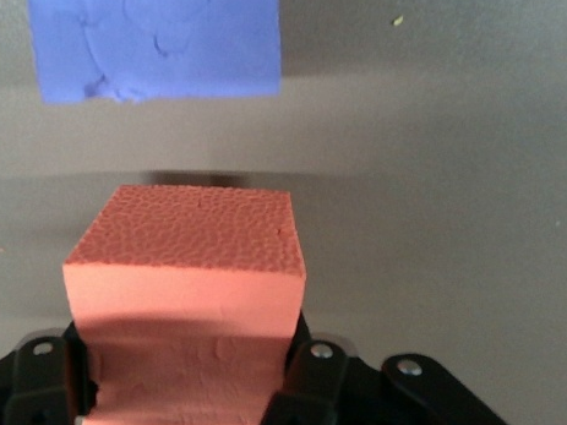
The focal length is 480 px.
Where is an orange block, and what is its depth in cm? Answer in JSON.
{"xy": [185, 276], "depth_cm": 11.3}
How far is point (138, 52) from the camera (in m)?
0.114
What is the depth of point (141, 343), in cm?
12.1
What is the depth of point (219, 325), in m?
0.118
